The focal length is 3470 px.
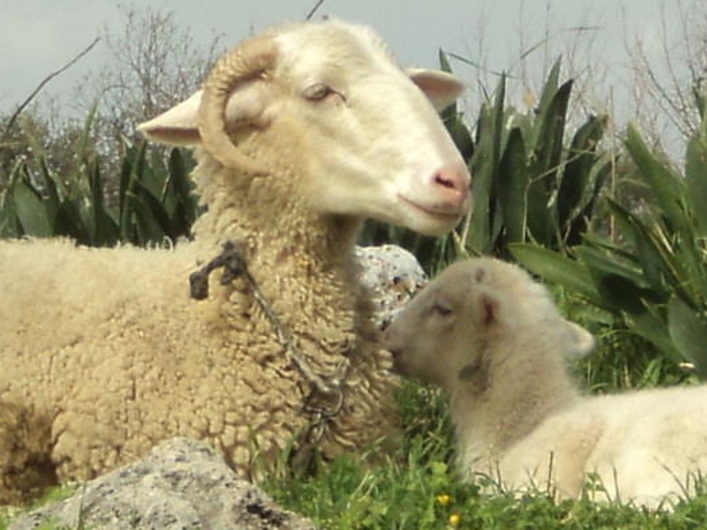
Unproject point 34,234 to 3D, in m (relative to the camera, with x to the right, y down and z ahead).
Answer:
(-1.65, -0.16, 17.96)

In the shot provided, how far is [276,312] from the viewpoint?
11321 mm

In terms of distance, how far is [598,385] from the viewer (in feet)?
48.1

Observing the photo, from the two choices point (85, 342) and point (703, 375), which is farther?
point (703, 375)

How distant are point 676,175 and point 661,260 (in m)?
1.96

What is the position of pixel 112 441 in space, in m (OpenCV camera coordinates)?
(-0.75, 0.55, 10.82)

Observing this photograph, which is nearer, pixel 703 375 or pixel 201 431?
pixel 201 431

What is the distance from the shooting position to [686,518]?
9663 millimetres

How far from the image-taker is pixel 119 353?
11.0 meters

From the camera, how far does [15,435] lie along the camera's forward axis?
35.5 feet

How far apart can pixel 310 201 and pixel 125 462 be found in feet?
3.47

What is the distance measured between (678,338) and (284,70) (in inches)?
116

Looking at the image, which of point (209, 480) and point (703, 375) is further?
point (703, 375)

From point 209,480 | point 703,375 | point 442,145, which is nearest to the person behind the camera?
point 209,480

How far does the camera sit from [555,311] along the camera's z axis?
1272 centimetres

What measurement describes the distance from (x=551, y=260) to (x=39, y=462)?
467cm

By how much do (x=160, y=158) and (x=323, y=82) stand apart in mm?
8552

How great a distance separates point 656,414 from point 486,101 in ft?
27.7

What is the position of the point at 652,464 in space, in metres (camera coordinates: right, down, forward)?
(0.93, 0.62, 10.84)

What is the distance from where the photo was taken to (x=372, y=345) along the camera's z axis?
11.8 m

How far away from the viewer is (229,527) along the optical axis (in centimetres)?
869

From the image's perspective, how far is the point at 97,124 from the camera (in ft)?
144

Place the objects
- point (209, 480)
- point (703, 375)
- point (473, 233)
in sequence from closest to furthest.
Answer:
1. point (209, 480)
2. point (703, 375)
3. point (473, 233)
